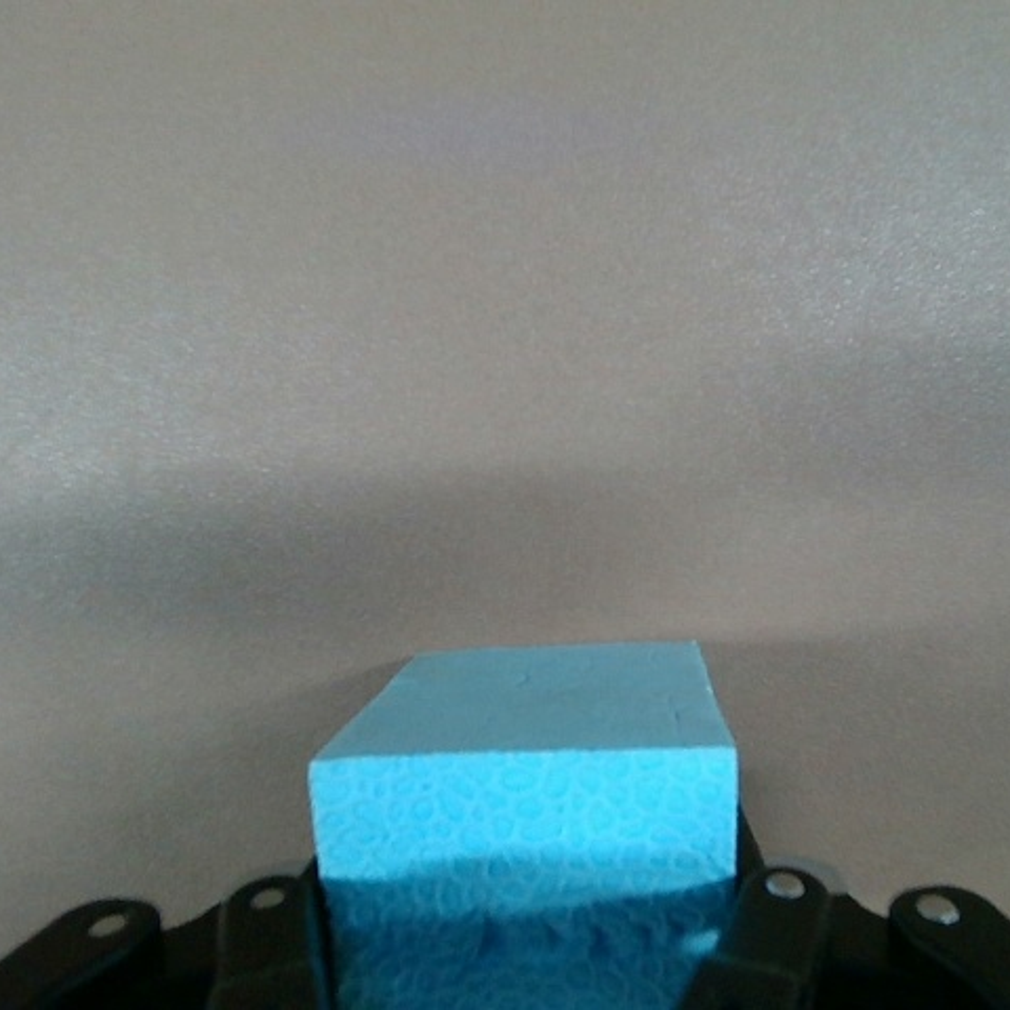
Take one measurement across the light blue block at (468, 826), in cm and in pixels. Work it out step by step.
Physical size: about 5.8 cm
Opposite edges: (314, 826), (735, 826)
Apparent size = 735 - 314 = 421 px
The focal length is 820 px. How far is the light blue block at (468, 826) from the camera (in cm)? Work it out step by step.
Depth = focal length * physical size / apparent size = 820 * 5.8 / 421 = 11.3 cm
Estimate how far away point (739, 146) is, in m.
0.155
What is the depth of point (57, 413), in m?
0.161
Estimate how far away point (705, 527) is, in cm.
16.5
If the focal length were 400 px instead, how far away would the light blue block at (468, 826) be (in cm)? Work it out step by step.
Depth = focal length * physical size / apparent size = 400 * 5.8 / 421 = 5.5 cm
